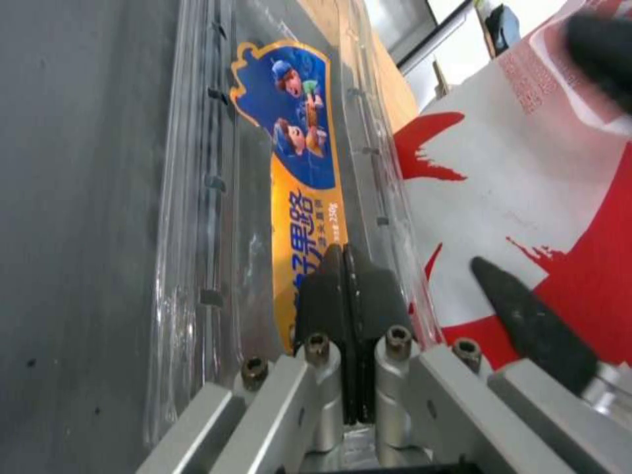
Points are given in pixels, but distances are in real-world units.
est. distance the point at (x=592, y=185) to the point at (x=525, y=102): 0.08 m.
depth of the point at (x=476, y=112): 0.28 m.
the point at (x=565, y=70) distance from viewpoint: 0.22 m.
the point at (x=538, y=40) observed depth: 0.25 m.
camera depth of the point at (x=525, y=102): 0.24 m.
